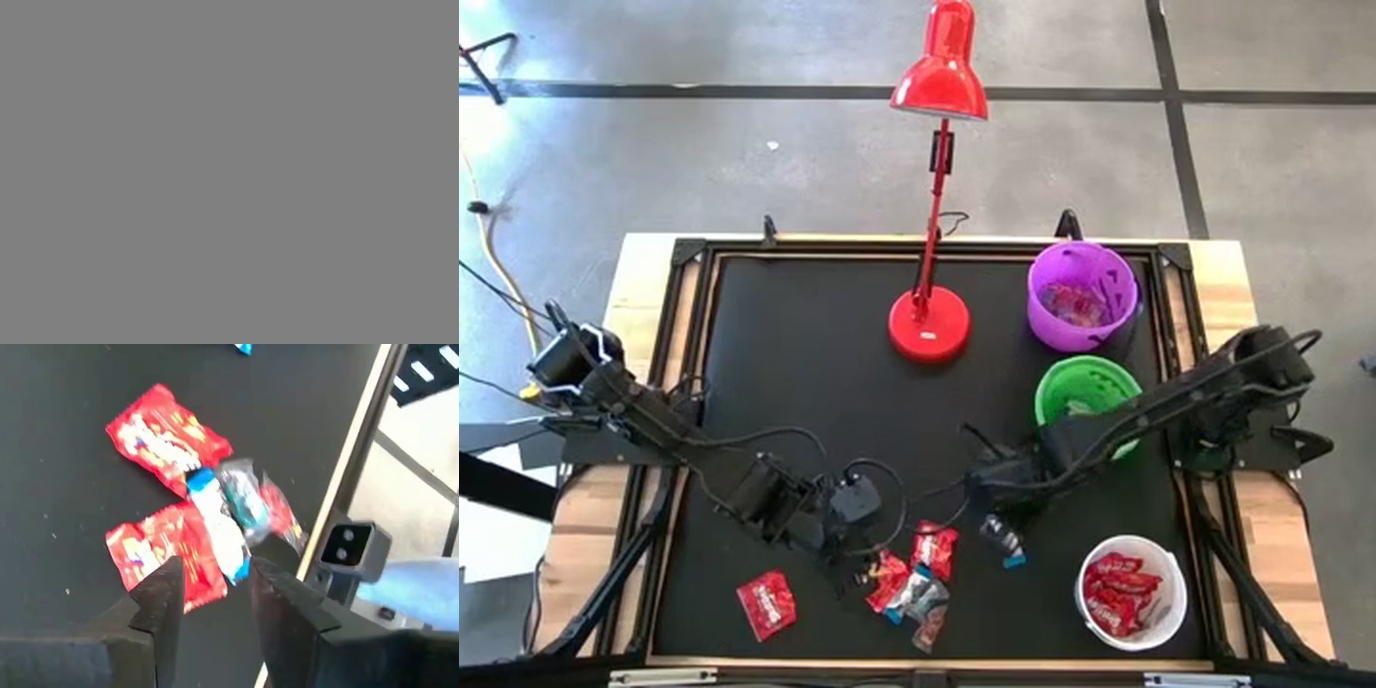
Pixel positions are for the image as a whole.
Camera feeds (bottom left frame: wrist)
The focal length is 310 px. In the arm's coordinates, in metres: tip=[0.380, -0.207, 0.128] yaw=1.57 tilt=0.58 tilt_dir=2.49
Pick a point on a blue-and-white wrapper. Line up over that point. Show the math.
Blue-and-white wrapper: pixel (218, 530)
Where the gripper would land: (143, 561)
Offset right in the image ≈ 0.058 m
Offset up in the image ≈ 0.023 m
Image right, in the arm's axes = (cos(yaw), sin(yaw)) = (cos(1.57), sin(1.57)) = (0.001, 1.000)
Image up, in the arm's axes = (-sin(yaw), cos(yaw)) = (-1.000, 0.001)
Move = offset right × image right + offset up × image up = 0.058 × (0.001, 1.000) + 0.023 × (-1.000, 0.001) = (-0.023, 0.058) m
Target = tip + move = (0.380, -0.207) + (-0.023, 0.058) = (0.357, -0.149) m
Distance to move = √((-0.023)² + 0.058²) = 0.062 m
Lined up to begin with (within 0.02 m)? 0.062 ≥ 0.02, so no
